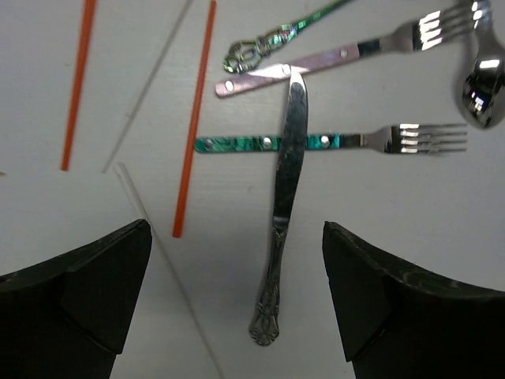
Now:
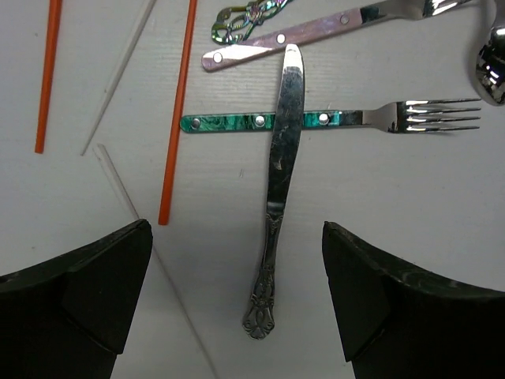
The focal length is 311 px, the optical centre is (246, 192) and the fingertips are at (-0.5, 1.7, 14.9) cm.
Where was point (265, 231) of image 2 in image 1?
[271, 244]
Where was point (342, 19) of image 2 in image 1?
[341, 52]
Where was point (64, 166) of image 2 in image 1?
[86, 182]
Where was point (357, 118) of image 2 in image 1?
[355, 140]
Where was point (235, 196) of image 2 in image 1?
[243, 210]
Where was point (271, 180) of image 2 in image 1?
[277, 196]
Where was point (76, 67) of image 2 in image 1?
[100, 93]
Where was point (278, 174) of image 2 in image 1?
[284, 190]
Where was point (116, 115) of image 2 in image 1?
[136, 137]
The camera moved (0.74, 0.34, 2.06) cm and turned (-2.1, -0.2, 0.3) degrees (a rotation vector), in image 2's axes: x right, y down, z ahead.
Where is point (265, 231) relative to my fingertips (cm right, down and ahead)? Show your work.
Match in image 1: (271, 244)
Lens distortion: small
Corrected for the turn = (271, 244) rotated by (2.1, 0.2, -0.3) degrees = (272, 232)
Disparity in x = 272 − 265 = 7 px, too small to triangulate
Estimated depth ≈ 24.2 cm
Right of the camera = (x − centre x) × depth / focal length = (265 − 246) × 24.2 / 311 = 1.5 cm
Down from the camera = (y − centre y) × depth / focal length = (231 − 192) × 24.2 / 311 = 3.0 cm
From the fingertips = (right, down, depth) − fingertips = (1.5, 3.0, 24.2) − (-0.5, 1.7, 14.9) = (2.0, 1.3, 9.3) cm
If I closed now, would that point be between the fingertips? no
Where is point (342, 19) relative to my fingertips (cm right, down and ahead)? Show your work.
Match in image 1: (341, 52)
Lens distortion: small, but there's too little parallax to triangulate reliably
Estimated depth ≈ 21.6 cm
Right of the camera ≈ 6.7 cm
Down from the camera ≈ -12.2 cm
From the fingertips = (right, down, depth) − fingertips = (6.7, -12.2, 21.6) − (-0.5, 1.7, 14.9) = (7.2, -13.9, 6.7) cm
If I closed now, would that point be between the fingertips? no
